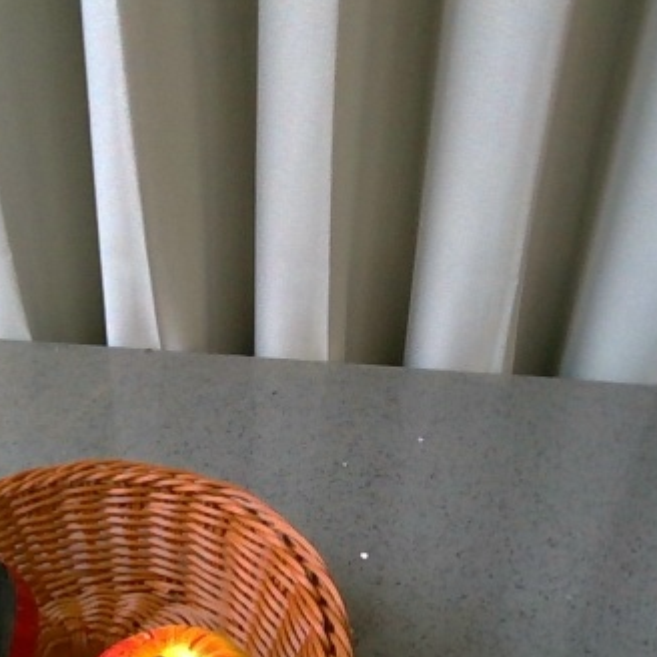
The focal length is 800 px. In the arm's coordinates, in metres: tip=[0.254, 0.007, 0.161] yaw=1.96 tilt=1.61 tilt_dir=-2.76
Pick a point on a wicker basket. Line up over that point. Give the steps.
Wicker basket: pixel (307, 609)
Spot straight below the gripper: below the image
Error right in the image ≈ 0.018 m
Error up in the image ≈ 0.184 m
Image right, in the arm's axes = (cos(yaw), sin(yaw)) = (cos(1.96), sin(1.96)) = (-0.379, 0.925)
Image up, in the arm's axes = (-sin(yaw), cos(yaw)) = (-0.925, -0.379)
Move = error right * image right + error up * image up = 0.018 * (-0.379, 0.925) + 0.184 * (-0.925, -0.379) = (-0.177, -0.053) m
New position = tip + move = (0.254, 0.007) + (-0.177, -0.053) = (0.077, -0.046) m
Length of the move = sqrt((-0.177)^2 + (-0.053)^2) = 0.185 m
Already lined up (within 0.02 m)? 0.185 >= 0.02, so no
